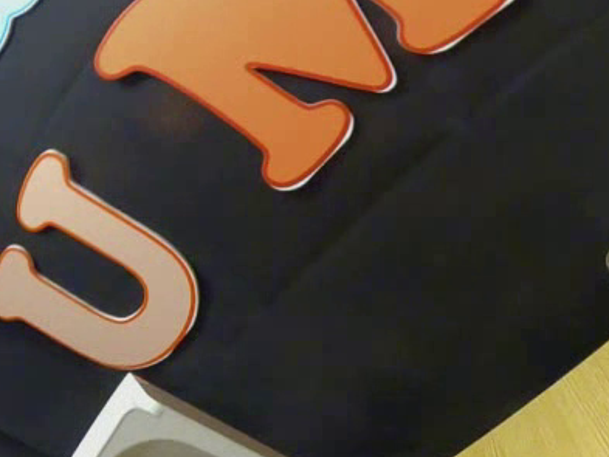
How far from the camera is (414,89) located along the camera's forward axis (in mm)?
501

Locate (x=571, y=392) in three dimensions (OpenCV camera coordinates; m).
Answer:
(0.306, 0.197, 0.478)

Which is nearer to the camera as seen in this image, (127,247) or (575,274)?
(575,274)

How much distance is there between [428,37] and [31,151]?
0.510 metres

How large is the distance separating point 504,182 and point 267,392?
453 millimetres

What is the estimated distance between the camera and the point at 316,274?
0.599m

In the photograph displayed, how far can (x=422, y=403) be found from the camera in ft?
2.087

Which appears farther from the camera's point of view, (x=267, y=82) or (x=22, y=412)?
(x=22, y=412)

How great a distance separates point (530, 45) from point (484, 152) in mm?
152

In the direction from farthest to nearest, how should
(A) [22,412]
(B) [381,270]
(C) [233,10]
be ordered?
(A) [22,412], (B) [381,270], (C) [233,10]

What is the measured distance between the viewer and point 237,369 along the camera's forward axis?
66.5cm

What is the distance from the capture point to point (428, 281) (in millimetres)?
578

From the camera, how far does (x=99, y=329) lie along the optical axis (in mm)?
680

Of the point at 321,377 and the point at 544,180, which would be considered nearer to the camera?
the point at 544,180

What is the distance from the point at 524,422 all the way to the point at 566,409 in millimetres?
61

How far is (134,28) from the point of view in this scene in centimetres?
51.4

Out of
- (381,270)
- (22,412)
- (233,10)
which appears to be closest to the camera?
(233,10)

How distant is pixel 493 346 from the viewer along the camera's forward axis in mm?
593

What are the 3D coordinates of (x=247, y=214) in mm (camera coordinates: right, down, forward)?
(-67, -20, 588)

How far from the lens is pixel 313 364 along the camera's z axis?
64.3 cm

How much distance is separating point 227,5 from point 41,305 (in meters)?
0.542

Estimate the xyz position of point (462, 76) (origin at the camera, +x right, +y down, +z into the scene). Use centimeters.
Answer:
(15.7, -19.2, 48.8)

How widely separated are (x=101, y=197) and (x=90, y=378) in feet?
1.157
